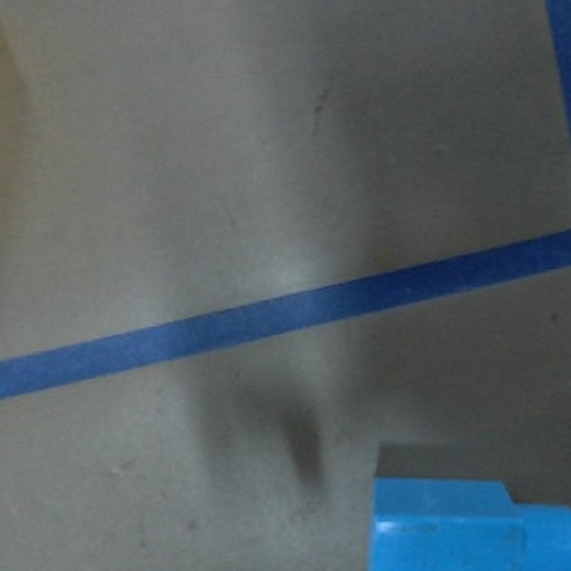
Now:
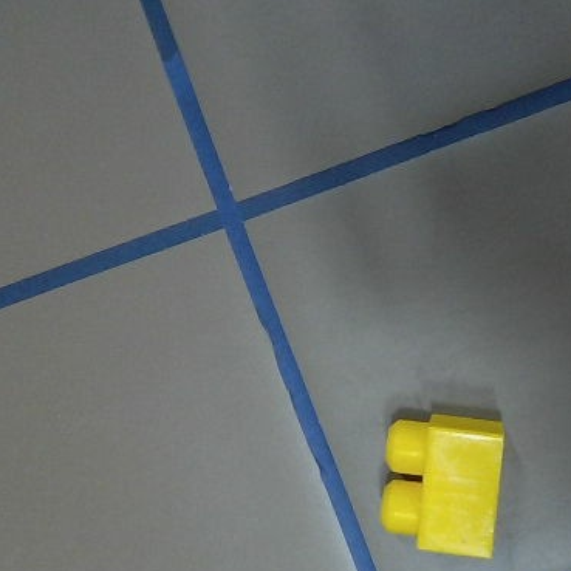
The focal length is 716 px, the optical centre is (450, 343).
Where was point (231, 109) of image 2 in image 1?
out of view
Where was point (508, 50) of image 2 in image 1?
out of view
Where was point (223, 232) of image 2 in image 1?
out of view
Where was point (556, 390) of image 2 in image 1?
out of view
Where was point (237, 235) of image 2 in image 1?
out of view
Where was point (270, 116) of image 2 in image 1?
out of view
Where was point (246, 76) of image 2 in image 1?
out of view
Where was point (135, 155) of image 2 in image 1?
out of view
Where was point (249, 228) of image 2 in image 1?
out of view
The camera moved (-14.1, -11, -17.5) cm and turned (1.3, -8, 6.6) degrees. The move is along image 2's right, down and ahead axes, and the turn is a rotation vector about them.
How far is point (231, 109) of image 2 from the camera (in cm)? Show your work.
Match in image 1: out of view, so can't triangulate
Depth ≈ 34.1 cm
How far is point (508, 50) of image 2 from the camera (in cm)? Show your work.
Match in image 1: out of view, so can't triangulate
Depth ≈ 33.4 cm
